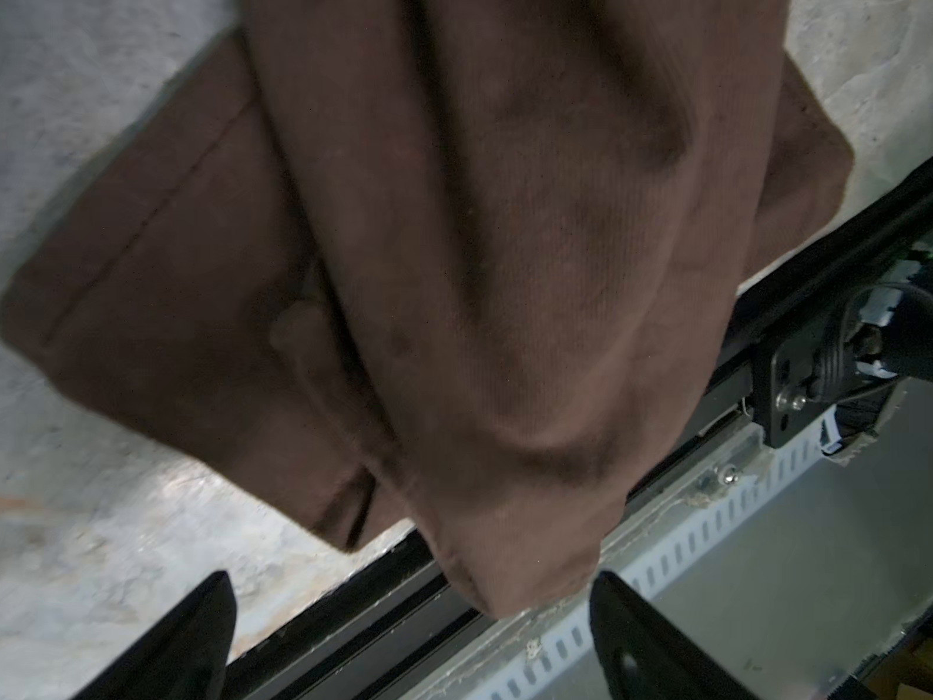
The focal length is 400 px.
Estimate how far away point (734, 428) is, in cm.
22.2
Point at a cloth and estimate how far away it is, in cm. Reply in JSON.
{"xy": [391, 277], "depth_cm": 10.4}
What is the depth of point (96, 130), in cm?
9.6
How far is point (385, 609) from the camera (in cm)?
16.8
